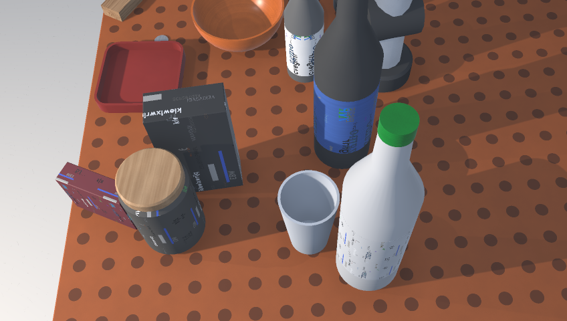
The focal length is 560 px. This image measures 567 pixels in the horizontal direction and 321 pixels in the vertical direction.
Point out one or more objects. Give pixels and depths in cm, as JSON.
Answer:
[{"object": "box", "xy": [196, 133], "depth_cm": 62.5}, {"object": "bottle", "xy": [380, 203], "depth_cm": 48.7}, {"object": "tray", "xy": [138, 73], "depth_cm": 84.6}, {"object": "bowl", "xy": [237, 22], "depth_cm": 89.0}]

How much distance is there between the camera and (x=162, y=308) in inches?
26.06

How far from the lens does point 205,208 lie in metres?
0.73

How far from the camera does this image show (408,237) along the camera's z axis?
1.823ft

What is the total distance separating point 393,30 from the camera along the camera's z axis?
711mm

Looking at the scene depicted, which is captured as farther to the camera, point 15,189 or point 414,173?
point 15,189

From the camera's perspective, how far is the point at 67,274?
2.262 ft

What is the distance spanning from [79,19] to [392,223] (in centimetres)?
205.9

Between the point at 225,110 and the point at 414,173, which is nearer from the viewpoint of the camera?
the point at 414,173

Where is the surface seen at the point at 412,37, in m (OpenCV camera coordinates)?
(0.199, -0.191, 0.862)

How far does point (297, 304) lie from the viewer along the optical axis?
65.7 centimetres

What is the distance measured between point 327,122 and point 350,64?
0.345ft

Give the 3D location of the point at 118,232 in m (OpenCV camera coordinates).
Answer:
(-0.213, 0.092, 0.716)

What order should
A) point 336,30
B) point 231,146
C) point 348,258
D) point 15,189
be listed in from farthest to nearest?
point 15,189, point 231,146, point 348,258, point 336,30

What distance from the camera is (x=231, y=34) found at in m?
0.88

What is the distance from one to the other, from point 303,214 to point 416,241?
14.3 centimetres

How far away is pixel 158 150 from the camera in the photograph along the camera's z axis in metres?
0.62

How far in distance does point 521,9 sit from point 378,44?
1.372 feet
